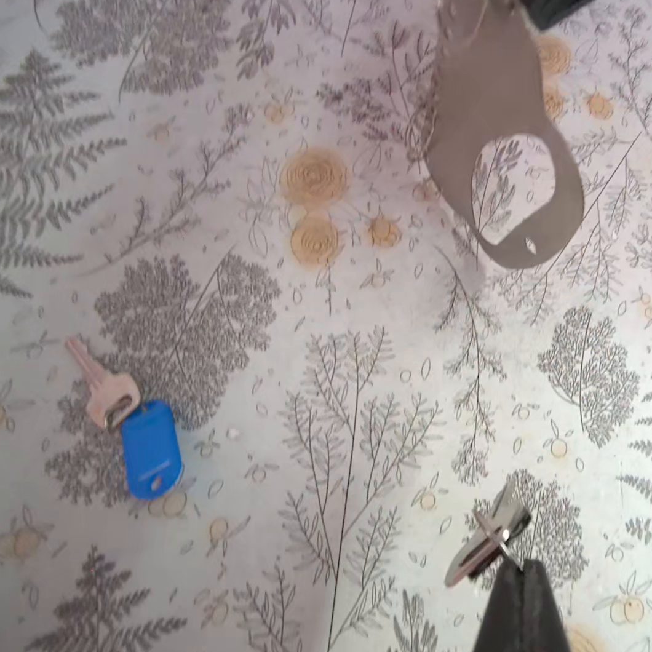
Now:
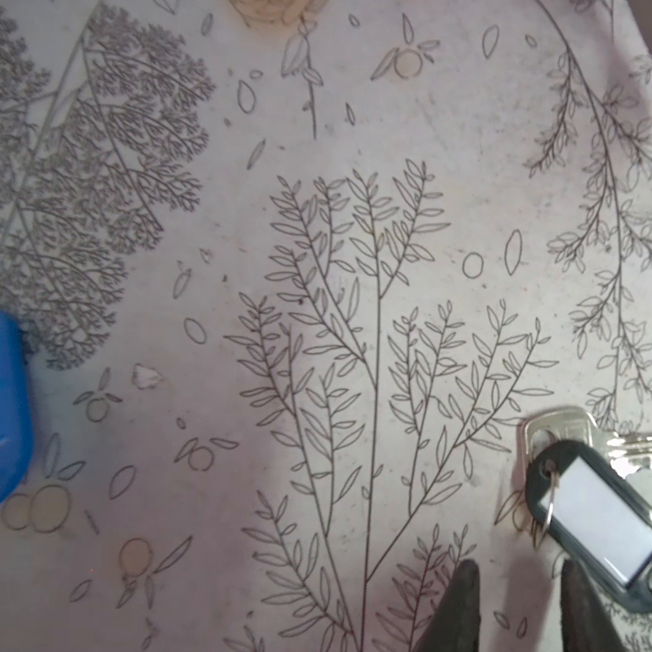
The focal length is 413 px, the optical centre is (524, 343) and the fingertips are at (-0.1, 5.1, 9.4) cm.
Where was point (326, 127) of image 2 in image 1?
[336, 310]
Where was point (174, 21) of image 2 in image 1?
[264, 261]
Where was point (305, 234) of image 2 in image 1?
[322, 361]
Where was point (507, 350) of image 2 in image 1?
[421, 417]
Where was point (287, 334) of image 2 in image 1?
[309, 411]
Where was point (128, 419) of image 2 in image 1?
[222, 455]
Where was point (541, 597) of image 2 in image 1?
[434, 544]
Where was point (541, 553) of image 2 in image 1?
[434, 520]
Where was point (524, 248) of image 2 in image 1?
[431, 367]
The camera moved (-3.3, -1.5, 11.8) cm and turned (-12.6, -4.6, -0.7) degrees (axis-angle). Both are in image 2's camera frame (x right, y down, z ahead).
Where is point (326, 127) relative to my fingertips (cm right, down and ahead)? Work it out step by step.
Same point in image 1: (336, 310)
Lens distortion: small, but non-square pixels can throw off triangulation
Estimated depth ≈ 11.1 cm
Right of the camera ≈ -5.3 cm
Down from the camera ≈ -5.4 cm
Offset = (right, down, depth) - fingertips = (-5.3, -5.4, 11.1) - (-0.1, 5.1, 9.4) = (-5.2, -10.5, 1.7) cm
Would closing now pinch that exact spot? no
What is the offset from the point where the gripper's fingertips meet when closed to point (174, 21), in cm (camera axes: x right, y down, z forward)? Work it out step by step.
Same point in image 1: (264, 261)
Lens distortion: small
Corrected for the turn = (264, 261) rotated by (12.6, 4.6, 0.7) degrees = (294, 164)
Shift in y = 164 - 21 = 143 px
Pixels from centre = 164 - 343 = -179 px
Depth = (focal length * move down - pixels from centre * move ahead) / shift = (413 * (-1.5) - (-179) * 11.8) / 143 = (-619.5 - (-2112.2)) / 143 = 1492.7 / 143 = 10.4 cm
Right of the camera ≈ -8.8 cm
Down from the camera ≈ -7.6 cm
Offset = (right, down, depth) - fingertips = (-8.8, -7.6, 10.4) - (-0.1, 5.1, 9.4) = (-8.7, -12.7, 1.0) cm
Would closing now pinch that exact spot? no
